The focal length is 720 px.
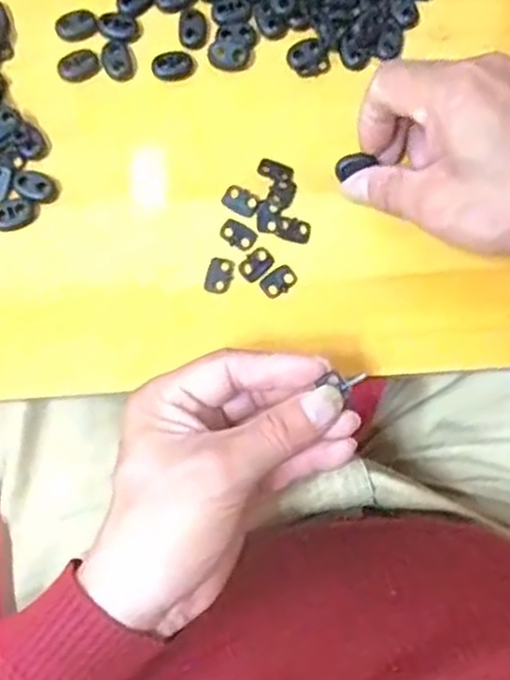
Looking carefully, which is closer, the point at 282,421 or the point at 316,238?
the point at 282,421

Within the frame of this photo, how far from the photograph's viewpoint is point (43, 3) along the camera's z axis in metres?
0.392

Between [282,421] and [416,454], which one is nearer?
[282,421]

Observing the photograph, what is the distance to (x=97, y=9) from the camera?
0.392 meters

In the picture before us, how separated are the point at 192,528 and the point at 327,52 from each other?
0.263m

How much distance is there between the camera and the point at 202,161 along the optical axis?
38.1cm

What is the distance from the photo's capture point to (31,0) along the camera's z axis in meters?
0.392

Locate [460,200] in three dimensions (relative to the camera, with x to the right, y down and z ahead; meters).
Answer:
(0.089, -0.060, 0.319)

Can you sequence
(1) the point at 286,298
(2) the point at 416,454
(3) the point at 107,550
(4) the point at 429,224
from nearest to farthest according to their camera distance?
(3) the point at 107,550, (4) the point at 429,224, (1) the point at 286,298, (2) the point at 416,454

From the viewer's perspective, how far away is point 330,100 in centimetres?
39.4

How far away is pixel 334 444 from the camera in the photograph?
0.317 m

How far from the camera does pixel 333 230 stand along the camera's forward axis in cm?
38.0

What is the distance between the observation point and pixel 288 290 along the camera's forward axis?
371 mm

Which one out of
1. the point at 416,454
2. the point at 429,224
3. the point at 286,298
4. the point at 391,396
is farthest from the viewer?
the point at 391,396

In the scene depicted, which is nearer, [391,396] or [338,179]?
[338,179]

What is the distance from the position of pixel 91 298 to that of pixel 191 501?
0.136 meters

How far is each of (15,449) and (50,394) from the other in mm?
34

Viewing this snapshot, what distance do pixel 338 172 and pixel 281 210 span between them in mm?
36

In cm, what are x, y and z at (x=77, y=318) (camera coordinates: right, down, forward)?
(-9.2, -1.1, 37.3)

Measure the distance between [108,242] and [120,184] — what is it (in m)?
0.031

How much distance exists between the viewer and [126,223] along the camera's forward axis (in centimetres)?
37.4

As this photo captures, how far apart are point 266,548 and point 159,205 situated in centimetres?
18.4

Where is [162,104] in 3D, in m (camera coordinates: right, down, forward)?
(-0.049, -0.124, 0.384)
